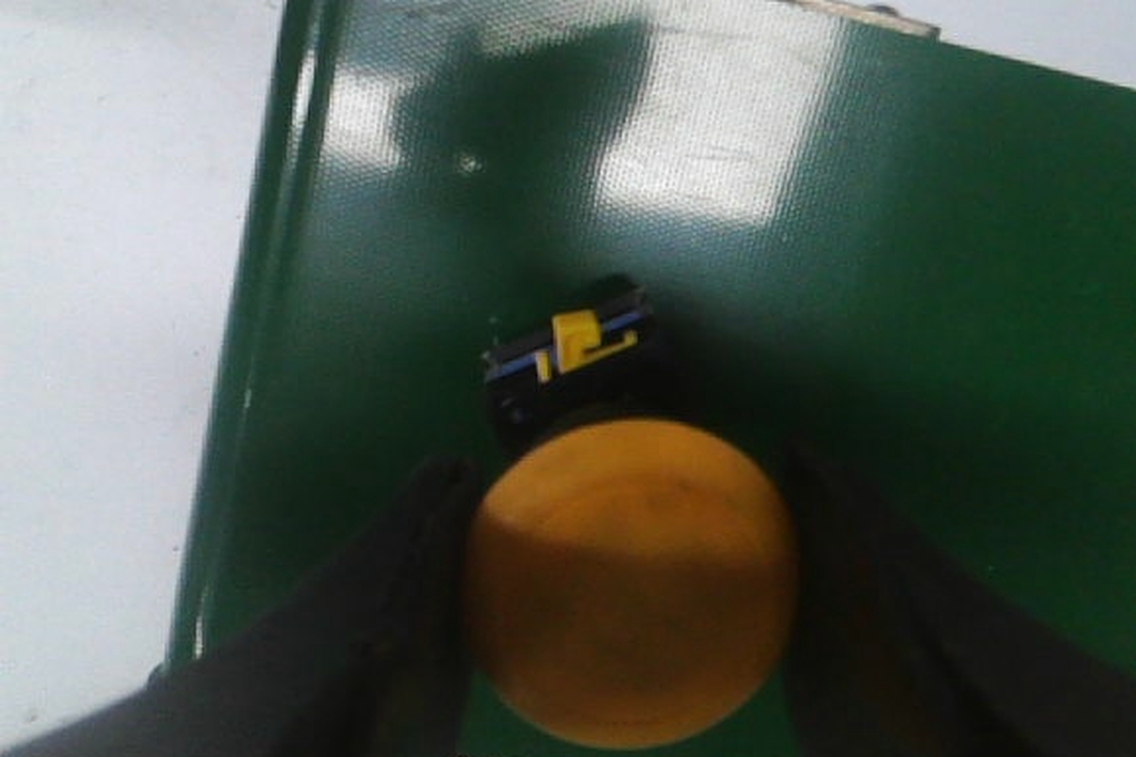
The picture puts the yellow button at a depth of 11 centimeters.
The real width of the yellow button is roughly 4 centimeters.
